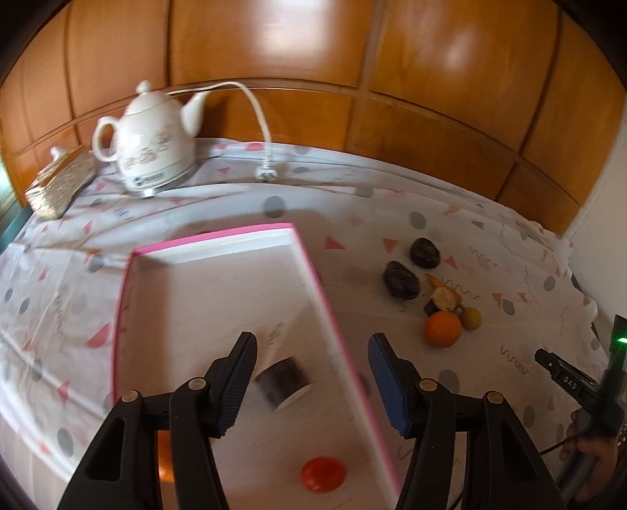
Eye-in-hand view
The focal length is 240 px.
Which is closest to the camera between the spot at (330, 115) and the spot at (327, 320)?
spot at (327, 320)
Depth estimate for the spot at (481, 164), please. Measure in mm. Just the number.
389
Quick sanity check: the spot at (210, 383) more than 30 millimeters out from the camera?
yes
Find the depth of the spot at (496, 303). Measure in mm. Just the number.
277
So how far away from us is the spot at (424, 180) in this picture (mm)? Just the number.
427
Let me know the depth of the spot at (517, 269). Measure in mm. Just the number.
319
